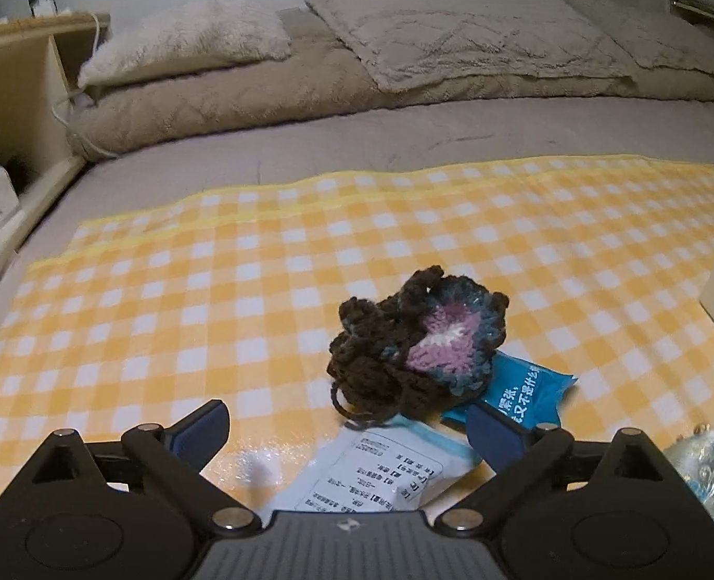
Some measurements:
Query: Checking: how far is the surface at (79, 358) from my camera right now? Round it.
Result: Approx. 22 centimeters.
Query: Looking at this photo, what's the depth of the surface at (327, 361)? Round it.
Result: Approx. 22 centimeters.
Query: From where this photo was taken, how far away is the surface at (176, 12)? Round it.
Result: Approx. 51 centimeters.
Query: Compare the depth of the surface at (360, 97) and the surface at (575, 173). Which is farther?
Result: The surface at (360, 97).
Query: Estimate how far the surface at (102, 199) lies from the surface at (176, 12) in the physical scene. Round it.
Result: Approx. 39 centimeters.
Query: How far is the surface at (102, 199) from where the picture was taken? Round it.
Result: Approx. 42 centimeters.
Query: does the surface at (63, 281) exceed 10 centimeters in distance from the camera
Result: Yes.
